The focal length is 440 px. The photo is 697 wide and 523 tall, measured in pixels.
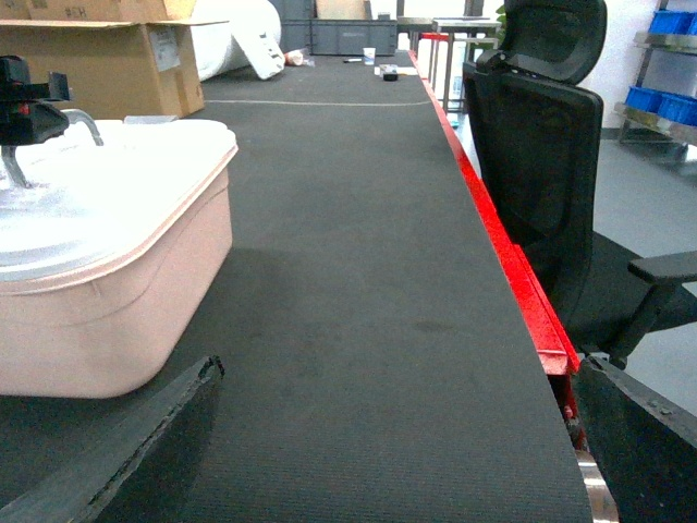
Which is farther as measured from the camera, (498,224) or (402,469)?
(498,224)

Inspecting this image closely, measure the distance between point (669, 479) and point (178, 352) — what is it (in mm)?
408

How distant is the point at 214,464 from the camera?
1.057 feet

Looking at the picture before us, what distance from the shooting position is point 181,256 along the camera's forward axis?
394 mm

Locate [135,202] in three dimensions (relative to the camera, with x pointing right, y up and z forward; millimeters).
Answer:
(-165, 53, 328)

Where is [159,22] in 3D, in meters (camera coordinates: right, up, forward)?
(-0.487, 0.624, 1.082)

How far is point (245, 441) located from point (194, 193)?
214 millimetres

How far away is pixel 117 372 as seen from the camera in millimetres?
336

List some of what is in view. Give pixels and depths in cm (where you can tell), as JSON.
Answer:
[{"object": "box", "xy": [120, 294], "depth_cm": 30.4}, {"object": "black office chair", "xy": [545, 131], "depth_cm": 85.8}, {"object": "brown cardboard carton", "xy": [99, 61]}]

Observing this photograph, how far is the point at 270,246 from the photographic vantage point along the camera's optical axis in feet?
1.973

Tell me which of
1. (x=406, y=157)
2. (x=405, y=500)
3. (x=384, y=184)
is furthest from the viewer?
(x=406, y=157)

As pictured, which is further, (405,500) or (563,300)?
(563,300)

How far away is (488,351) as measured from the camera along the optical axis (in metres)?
0.419

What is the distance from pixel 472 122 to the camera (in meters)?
1.158

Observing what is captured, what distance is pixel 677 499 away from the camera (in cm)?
7.2

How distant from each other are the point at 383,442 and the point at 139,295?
21.6 cm

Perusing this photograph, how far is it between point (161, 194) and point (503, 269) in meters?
0.403

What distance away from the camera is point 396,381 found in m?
0.385
